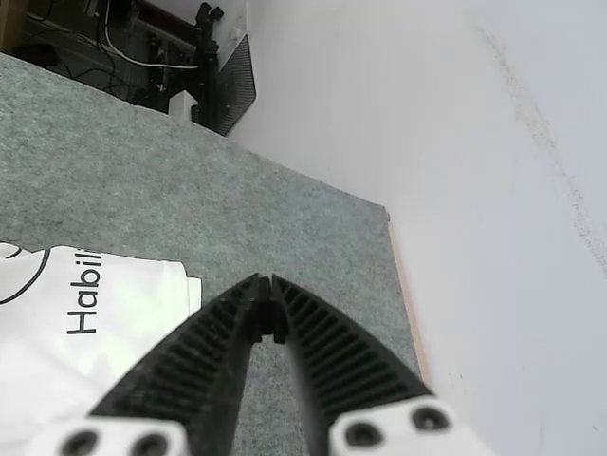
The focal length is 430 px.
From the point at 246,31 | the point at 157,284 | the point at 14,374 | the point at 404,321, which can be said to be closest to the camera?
the point at 14,374

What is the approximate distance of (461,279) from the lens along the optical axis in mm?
497

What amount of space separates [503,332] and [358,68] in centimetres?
48.1

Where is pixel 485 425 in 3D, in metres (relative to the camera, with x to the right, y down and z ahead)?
(0.192, 0.208, 0.446)

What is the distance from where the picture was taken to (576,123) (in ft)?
1.412

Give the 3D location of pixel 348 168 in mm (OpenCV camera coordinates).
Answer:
(81, -89, 702)

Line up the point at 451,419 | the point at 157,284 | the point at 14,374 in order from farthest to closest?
the point at 157,284 → the point at 14,374 → the point at 451,419

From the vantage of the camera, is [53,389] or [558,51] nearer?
[53,389]

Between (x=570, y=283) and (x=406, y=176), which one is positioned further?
(x=406, y=176)

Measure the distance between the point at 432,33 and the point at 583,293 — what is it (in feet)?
1.311

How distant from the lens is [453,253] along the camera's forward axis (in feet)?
1.681

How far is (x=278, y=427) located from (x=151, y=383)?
1.061ft

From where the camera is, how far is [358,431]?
7.7 centimetres

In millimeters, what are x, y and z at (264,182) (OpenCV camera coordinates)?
(-41, -48, 509)

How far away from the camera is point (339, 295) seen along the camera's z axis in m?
0.493

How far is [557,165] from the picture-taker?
1.437 ft

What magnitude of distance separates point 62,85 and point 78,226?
0.151 m

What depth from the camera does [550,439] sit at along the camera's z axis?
1.292 feet

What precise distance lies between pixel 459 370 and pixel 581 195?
22.0 centimetres

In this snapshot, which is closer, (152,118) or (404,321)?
(152,118)

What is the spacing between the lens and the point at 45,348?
0.284 metres

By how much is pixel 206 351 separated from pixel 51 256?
0.867ft

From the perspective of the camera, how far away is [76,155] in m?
0.384
